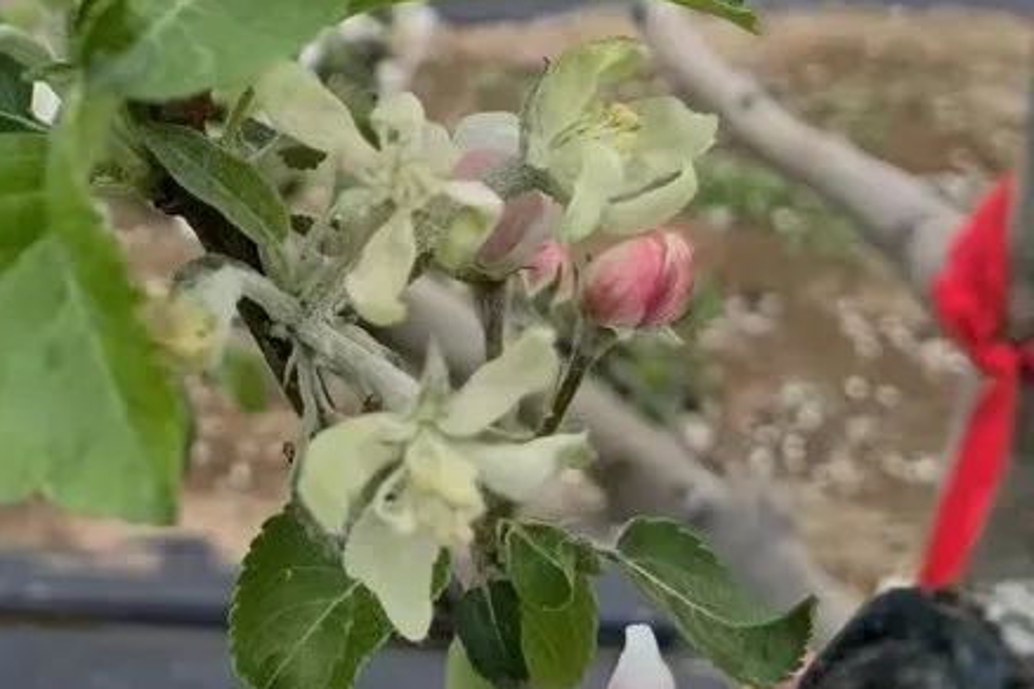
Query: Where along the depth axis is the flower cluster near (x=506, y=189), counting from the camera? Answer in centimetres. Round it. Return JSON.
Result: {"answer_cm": 34}
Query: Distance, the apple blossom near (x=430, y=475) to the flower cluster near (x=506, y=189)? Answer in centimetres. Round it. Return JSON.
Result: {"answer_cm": 5}
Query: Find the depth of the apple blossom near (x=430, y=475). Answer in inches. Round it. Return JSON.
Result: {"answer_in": 12}
